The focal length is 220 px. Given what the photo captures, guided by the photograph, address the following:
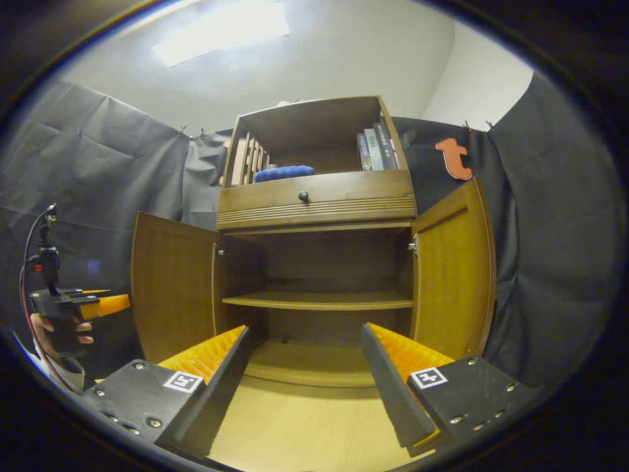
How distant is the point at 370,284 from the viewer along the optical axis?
87.0cm

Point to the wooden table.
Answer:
(303, 425)

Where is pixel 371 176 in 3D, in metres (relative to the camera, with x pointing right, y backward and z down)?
(0.164, -0.567, -0.195)

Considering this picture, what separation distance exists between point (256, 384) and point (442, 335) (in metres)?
0.64

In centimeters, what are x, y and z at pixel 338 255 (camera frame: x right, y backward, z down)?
(10.7, -92.5, 9.7)

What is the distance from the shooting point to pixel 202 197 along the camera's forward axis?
3.382ft

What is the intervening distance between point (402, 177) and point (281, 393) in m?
0.86

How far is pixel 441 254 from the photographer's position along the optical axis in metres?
0.35

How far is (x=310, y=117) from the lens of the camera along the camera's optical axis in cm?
85.5

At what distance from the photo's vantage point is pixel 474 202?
8.76 inches

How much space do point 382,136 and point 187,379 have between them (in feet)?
2.88

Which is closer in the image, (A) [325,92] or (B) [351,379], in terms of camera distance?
(B) [351,379]

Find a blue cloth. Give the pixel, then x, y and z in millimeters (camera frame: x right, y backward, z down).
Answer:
(283, 173), at (-98, -643, -229)

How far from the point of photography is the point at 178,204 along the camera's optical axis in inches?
36.22

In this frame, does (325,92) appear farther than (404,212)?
Yes

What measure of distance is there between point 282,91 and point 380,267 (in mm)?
2490

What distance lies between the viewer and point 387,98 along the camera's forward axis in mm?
2116

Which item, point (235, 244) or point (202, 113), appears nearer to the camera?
point (235, 244)

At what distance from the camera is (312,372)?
547mm

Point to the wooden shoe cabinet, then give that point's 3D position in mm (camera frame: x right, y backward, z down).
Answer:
(316, 203), at (7, -572, -102)

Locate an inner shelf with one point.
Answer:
(319, 299)
